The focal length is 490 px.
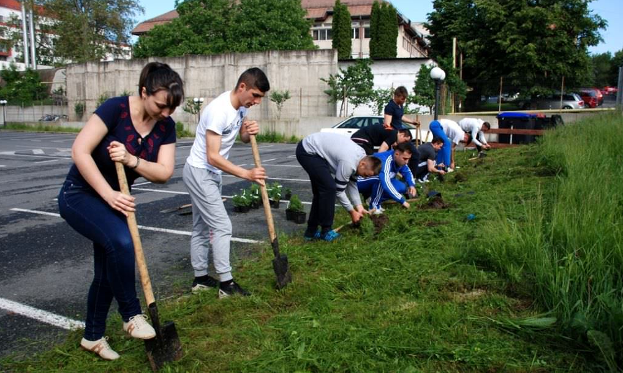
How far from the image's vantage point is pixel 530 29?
3158cm

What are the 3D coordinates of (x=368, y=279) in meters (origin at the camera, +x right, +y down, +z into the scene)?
(0.46, 0.75, 3.99)

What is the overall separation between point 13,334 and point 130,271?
1.26 meters

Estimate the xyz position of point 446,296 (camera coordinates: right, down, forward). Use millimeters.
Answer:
(966, 790, 3544)

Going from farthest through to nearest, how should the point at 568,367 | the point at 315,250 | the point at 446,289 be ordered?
1. the point at 315,250
2. the point at 446,289
3. the point at 568,367

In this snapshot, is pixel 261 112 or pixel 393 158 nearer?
pixel 393 158

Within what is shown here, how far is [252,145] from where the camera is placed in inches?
164

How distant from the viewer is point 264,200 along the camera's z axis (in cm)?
412

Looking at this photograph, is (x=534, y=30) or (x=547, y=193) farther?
(x=534, y=30)

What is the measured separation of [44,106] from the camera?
39671mm

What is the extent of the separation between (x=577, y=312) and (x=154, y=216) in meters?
5.66

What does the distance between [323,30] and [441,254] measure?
154 feet

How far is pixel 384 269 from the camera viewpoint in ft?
13.8

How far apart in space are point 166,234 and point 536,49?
103ft

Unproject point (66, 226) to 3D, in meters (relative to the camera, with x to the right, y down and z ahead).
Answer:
(-3.21, 0.52, 6.48)

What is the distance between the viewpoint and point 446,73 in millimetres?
25865

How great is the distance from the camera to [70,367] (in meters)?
2.84

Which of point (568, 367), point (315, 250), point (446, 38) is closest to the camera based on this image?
point (568, 367)

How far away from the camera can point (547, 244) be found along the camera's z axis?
368 cm

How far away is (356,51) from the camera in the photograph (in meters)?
47.1

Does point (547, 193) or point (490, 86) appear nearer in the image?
point (547, 193)

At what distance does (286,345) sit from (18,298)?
2424 mm

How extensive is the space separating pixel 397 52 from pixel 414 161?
127 feet
